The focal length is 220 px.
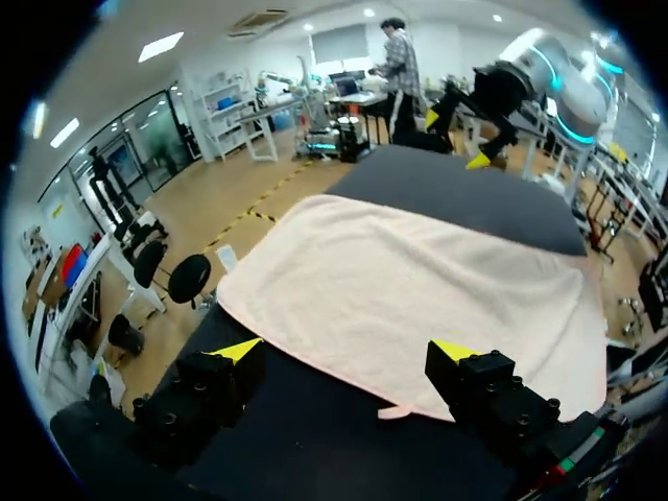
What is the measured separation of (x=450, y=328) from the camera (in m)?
0.261

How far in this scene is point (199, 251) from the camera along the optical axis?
158.7cm

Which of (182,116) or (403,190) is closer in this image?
(403,190)

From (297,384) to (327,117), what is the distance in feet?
8.883

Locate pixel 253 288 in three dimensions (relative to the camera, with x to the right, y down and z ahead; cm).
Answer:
(-14.5, 5.0, 33.8)

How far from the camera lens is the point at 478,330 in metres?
0.250

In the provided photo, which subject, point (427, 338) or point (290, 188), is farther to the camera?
point (290, 188)

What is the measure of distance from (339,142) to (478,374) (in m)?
2.397

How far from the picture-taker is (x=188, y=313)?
1.186 meters

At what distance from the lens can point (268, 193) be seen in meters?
1.985

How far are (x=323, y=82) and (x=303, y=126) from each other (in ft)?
4.529

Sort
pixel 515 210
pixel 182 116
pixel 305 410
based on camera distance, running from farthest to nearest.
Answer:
pixel 182 116 > pixel 515 210 > pixel 305 410

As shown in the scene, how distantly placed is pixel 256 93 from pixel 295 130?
122.2 centimetres

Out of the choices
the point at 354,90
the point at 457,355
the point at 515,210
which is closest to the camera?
the point at 457,355

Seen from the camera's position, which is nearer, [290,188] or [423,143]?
[423,143]

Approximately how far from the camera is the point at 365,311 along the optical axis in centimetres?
29.6

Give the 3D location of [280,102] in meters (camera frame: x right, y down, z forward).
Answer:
(-0.878, -2.200, 2.478)

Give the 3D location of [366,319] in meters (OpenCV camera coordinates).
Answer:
(0.033, 0.083, 0.288)

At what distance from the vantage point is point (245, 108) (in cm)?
282.6

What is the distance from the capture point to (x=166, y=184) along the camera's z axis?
3034 mm

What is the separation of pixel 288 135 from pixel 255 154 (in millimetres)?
921

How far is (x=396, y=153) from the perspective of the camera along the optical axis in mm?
622

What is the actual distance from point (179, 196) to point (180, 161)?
146.9 cm
